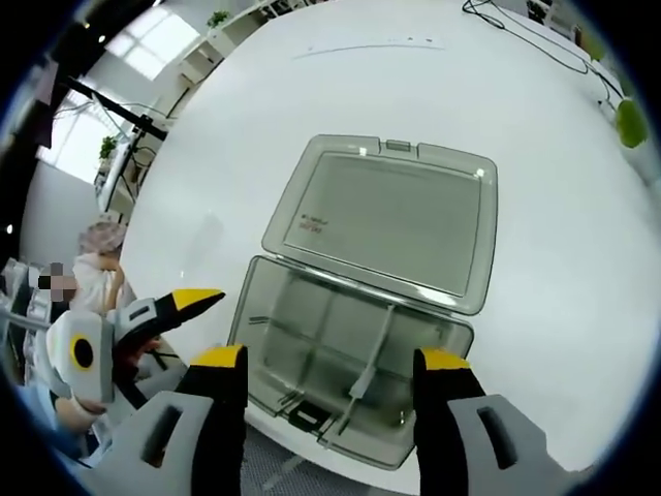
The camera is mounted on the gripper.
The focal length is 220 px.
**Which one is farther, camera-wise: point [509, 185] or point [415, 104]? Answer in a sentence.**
Point [415, 104] sits farther back.

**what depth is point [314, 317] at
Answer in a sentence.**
The depth is 18.0 cm.

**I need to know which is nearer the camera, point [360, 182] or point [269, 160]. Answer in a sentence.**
Point [360, 182] is closer to the camera.

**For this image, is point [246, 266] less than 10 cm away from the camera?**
no

